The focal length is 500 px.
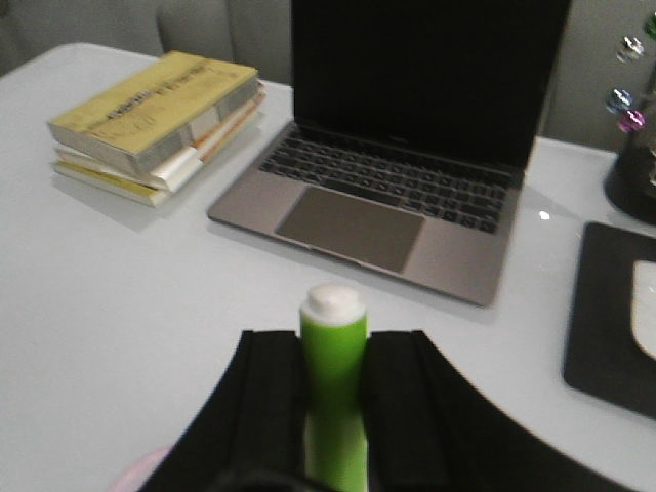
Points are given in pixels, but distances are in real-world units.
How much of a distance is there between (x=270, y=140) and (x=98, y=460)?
1.356ft

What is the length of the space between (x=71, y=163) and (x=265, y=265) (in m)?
0.293

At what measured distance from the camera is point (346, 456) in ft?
0.394

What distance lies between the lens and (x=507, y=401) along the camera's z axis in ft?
1.232

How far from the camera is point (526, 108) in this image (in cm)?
55.0

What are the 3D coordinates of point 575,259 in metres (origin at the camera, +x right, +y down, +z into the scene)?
(0.225, 0.023, 0.468)

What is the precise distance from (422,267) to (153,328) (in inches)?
9.87

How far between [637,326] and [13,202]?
2.149 feet

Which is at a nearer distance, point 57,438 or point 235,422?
point 235,422

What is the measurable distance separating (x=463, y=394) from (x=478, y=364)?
33.2cm

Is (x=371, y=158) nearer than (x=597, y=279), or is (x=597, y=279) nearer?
(x=597, y=279)

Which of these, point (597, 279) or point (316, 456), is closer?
point (316, 456)

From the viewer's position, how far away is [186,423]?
0.381 meters

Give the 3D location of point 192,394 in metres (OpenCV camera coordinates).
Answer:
(-0.110, 0.125, 0.398)

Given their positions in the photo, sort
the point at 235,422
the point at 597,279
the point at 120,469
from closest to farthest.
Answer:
the point at 235,422, the point at 120,469, the point at 597,279

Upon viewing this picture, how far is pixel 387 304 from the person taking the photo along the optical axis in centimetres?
44.8

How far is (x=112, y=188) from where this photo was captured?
1.879 ft

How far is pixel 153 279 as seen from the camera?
19.33 inches

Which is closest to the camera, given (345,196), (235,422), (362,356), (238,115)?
(235,422)

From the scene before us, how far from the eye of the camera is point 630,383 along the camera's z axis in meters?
0.368

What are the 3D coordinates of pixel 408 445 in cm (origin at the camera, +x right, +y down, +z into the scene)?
(1.2, 3.4, 8.2)

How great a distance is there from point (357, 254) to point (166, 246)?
200 millimetres

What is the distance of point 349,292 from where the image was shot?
111 mm
